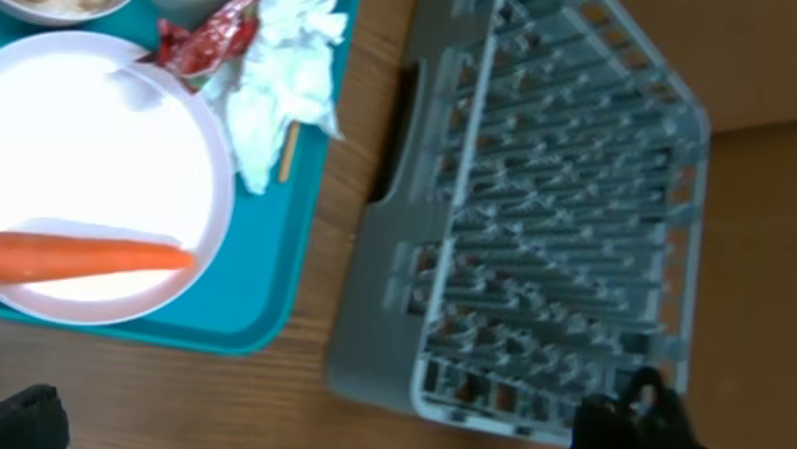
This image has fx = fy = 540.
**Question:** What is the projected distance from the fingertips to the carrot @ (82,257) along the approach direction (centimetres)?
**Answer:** about 21.0 cm

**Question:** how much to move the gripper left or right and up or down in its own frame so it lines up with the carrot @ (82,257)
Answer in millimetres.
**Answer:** left by 144 mm; down by 88 mm

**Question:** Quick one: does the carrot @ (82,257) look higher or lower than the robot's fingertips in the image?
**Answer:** higher

